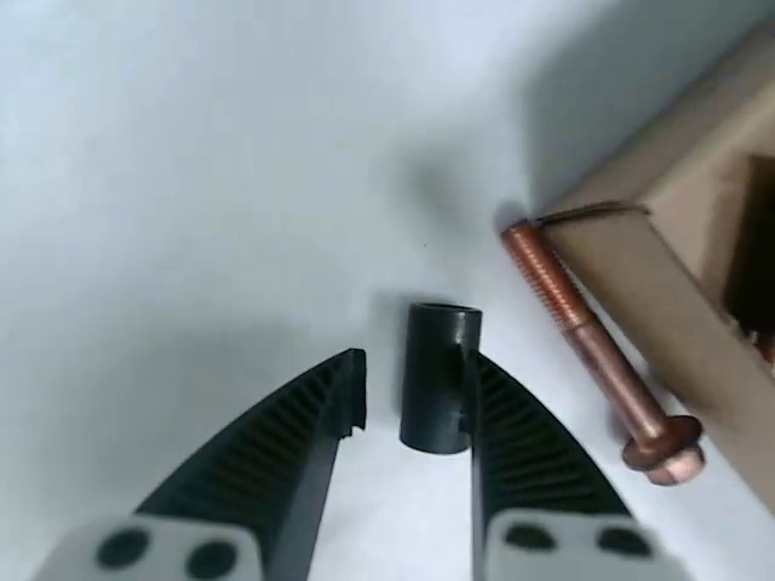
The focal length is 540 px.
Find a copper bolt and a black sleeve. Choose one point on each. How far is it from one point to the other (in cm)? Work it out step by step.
Copper bolt: at (593, 345), depth ≈ 13.4 cm
Black sleeve: at (438, 377), depth ≈ 12.7 cm
Offset in the image plane ≈ 3.9 cm
Depth offset = 13.4 - 12.7 = 0.7 cm
Distance = sqrt(offset in the image plane^2 + depth offset^2) = sqrt(3.9^2 + 0.7^2) = 4.0 cm
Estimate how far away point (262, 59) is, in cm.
13.4
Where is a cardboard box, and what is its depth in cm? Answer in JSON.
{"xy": [678, 292], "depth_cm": 10.4}
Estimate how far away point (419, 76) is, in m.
0.136
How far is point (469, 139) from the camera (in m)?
0.138
